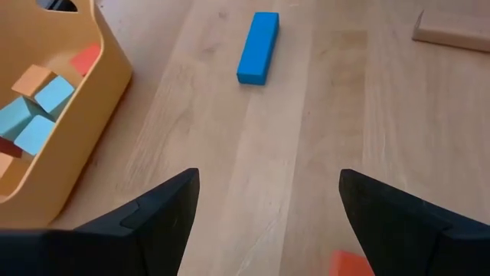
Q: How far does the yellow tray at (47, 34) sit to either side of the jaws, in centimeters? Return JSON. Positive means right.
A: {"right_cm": -21.7}
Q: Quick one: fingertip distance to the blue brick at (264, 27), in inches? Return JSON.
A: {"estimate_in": 6.9}
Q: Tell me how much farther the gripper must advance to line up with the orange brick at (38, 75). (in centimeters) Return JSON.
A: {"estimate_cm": 13.9}
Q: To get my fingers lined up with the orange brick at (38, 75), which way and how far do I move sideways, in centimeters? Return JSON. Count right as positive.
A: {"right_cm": -20.5}
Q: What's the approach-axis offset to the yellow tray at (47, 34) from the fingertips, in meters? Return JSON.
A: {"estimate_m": 0.178}
